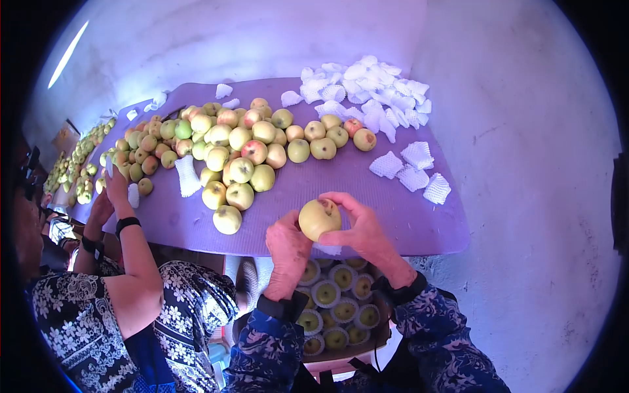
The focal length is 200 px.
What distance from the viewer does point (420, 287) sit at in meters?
0.27

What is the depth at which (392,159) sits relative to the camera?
50.8 centimetres

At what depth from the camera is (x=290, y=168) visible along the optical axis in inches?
20.65

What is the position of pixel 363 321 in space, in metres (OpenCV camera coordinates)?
(0.128, 0.351, 0.517)

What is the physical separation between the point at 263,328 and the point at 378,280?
8.48 inches

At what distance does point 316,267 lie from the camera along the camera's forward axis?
574mm

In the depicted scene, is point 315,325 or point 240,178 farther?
point 315,325

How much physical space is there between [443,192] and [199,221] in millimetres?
643

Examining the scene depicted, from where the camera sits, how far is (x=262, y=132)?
17.94 inches

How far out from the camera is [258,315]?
0.862 feet

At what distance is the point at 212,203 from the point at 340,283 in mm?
430

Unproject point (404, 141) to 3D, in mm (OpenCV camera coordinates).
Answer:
(273, -199, 592)

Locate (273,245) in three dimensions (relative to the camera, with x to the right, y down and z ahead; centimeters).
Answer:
(-7.5, 6.7, 30.8)

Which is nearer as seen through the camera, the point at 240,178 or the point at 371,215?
the point at 371,215

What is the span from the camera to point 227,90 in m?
0.72

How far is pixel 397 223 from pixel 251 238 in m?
0.34

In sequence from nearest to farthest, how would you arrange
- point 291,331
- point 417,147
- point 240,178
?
point 291,331 → point 240,178 → point 417,147

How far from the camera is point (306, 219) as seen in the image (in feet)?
0.95

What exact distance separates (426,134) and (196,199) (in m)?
0.78

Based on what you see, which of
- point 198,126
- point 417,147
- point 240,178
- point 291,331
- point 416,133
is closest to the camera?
point 291,331

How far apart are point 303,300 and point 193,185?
41.9 centimetres

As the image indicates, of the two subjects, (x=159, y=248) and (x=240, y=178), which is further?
(x=159, y=248)

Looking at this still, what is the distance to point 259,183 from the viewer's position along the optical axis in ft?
1.47
